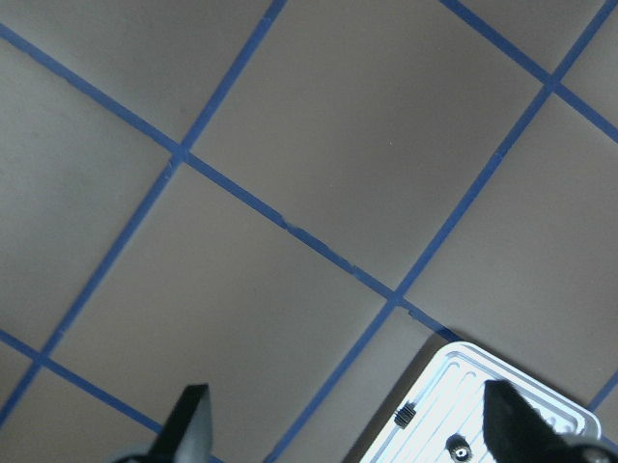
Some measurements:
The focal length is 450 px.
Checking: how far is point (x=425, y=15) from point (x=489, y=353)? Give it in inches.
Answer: 12.4 inches or so.
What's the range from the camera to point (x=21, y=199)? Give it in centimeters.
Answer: Somewhere near 40.0 centimeters.
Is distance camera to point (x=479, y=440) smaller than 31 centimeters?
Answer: No
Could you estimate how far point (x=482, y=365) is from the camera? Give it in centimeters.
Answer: 43.5 centimeters.
